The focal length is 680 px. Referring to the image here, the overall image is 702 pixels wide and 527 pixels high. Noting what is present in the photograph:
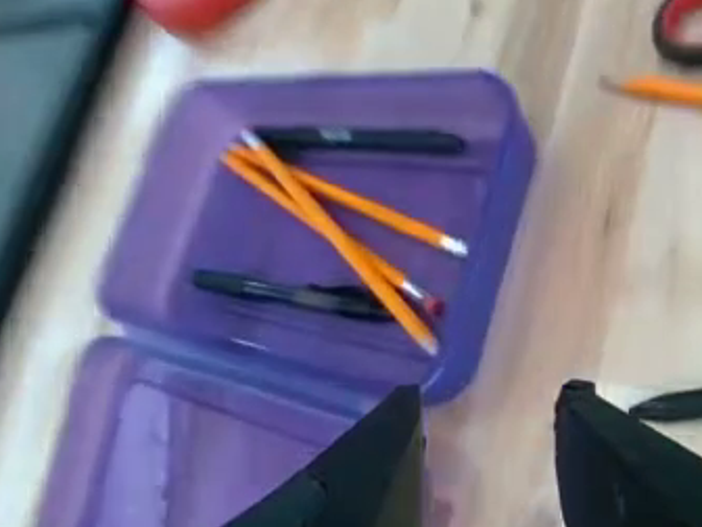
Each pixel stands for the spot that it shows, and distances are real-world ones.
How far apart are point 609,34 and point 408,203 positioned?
0.115 m

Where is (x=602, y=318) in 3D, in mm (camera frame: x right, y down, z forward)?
(95, 21, 245)

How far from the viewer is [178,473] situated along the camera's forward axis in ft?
1.092

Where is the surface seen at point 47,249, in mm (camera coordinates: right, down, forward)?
(-201, -8, 480)

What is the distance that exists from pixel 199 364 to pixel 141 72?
26.9 cm

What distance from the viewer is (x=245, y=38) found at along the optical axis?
17.26 inches

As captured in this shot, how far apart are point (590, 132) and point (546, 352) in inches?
3.74

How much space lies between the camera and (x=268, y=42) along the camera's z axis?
0.423 meters

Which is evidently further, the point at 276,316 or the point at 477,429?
the point at 276,316

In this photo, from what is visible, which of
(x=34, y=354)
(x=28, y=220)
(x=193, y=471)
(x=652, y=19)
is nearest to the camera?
(x=652, y=19)

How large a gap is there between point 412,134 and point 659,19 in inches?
4.58

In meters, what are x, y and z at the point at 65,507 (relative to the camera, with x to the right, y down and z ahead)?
(-0.143, 0.124, 0.354)

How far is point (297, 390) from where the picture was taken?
0.270 meters

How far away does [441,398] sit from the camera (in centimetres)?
25.7

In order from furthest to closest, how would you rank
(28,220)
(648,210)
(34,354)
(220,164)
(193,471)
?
(28,220) → (34,354) → (220,164) → (193,471) → (648,210)

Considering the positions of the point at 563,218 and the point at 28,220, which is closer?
the point at 563,218

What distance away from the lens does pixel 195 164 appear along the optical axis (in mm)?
400

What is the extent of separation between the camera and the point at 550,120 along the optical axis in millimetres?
290

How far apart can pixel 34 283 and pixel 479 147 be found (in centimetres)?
32.4

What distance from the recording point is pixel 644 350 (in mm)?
232

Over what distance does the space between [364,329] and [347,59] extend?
0.522 feet

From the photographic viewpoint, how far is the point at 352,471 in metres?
0.074

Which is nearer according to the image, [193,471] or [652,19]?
[652,19]
